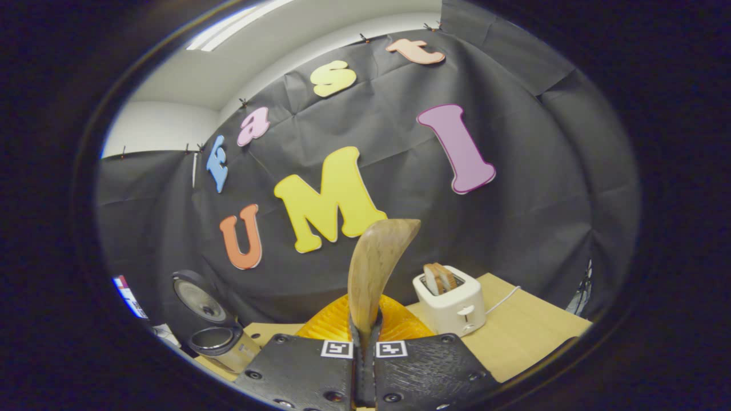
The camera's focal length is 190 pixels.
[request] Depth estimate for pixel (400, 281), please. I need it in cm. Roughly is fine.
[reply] I'd estimate 55 centimetres.
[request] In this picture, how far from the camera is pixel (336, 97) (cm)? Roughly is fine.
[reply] Depth: 55 centimetres.
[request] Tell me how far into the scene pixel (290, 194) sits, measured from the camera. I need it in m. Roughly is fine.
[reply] 0.63 metres, roughly.
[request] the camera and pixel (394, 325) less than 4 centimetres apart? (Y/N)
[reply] N
